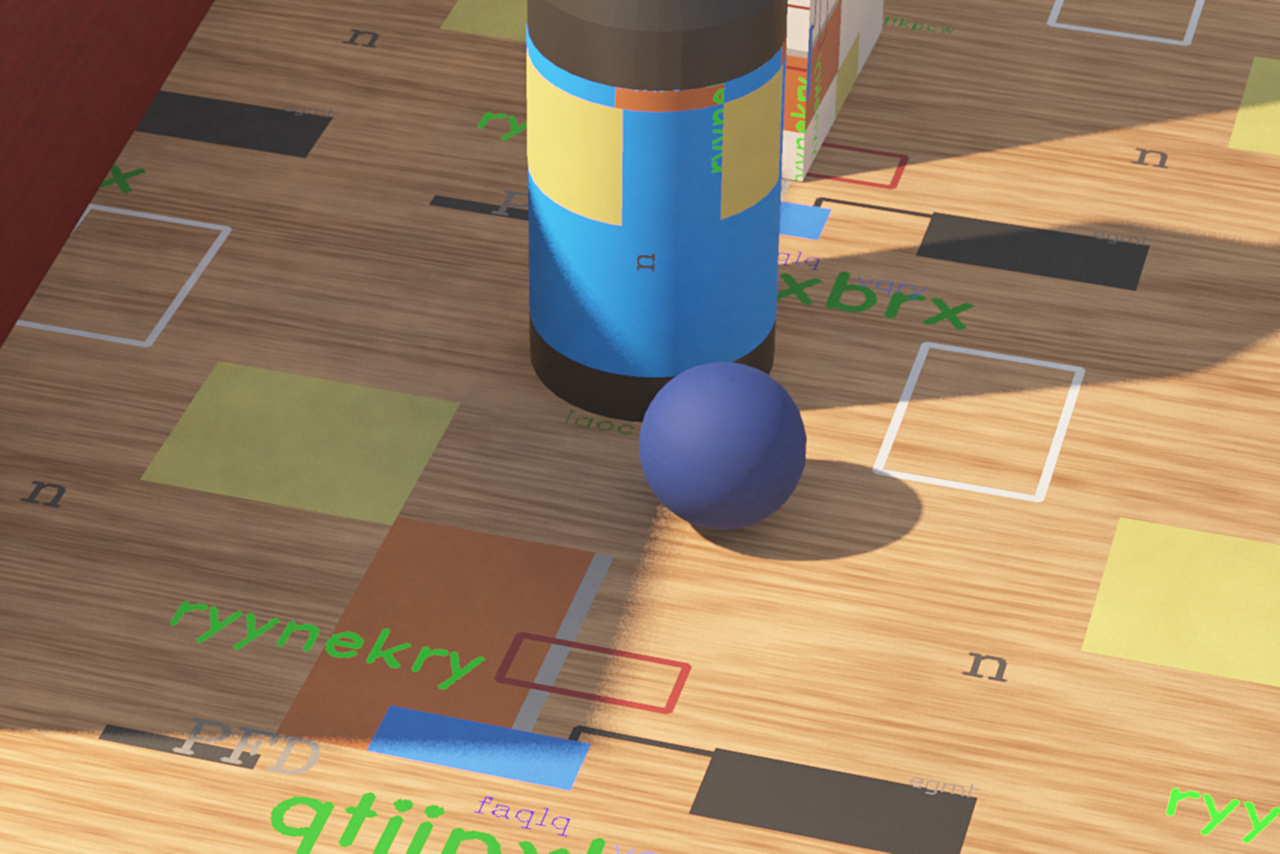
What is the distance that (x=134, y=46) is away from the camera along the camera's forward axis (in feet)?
3.563

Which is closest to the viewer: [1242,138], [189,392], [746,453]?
[746,453]

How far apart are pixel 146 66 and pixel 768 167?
23.9 centimetres

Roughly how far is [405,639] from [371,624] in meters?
0.010

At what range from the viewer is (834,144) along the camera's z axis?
1.094 metres

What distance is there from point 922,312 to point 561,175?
0.427 feet

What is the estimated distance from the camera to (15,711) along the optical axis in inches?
34.55

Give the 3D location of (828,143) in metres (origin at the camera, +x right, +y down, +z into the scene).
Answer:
(0.056, -0.085, 1.095)

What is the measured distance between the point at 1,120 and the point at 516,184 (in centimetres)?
16.5

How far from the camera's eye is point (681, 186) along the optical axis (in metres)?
0.934

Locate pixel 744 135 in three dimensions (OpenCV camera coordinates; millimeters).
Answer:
(27, -75, 935)

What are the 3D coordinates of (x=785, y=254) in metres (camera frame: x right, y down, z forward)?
(0.042, -0.049, 1.045)

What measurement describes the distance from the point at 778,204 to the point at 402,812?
0.691 feet

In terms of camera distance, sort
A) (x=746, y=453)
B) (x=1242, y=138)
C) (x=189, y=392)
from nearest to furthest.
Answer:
(x=746, y=453) → (x=189, y=392) → (x=1242, y=138)

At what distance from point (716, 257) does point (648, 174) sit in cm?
3.3

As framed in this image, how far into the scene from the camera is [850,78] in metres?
1.116

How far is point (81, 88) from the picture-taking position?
1.042m

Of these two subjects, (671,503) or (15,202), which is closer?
(671,503)

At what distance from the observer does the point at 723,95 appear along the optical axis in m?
0.923

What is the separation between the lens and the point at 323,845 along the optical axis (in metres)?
0.840

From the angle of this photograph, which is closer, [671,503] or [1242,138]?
[671,503]

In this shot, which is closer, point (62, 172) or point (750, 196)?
point (750, 196)

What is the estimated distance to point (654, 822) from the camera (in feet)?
2.781
